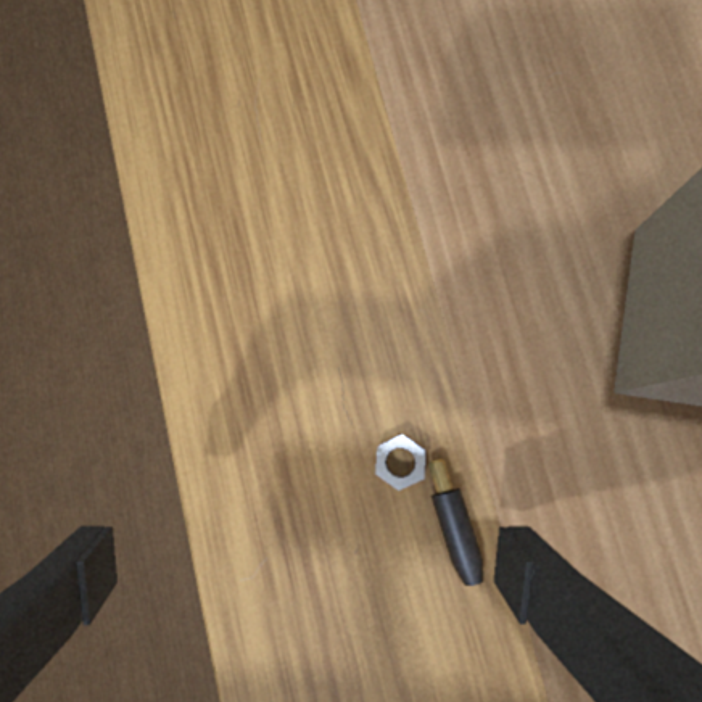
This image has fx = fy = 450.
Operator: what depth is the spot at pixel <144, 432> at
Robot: About 973mm from the camera.
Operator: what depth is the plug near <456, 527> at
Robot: About 144mm from the camera.
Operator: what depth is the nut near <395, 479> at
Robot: About 151mm from the camera.
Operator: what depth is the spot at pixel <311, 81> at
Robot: About 193mm from the camera.
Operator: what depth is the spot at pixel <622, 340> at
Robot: About 156mm from the camera.
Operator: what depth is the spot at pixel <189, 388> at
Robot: About 176mm from the camera.
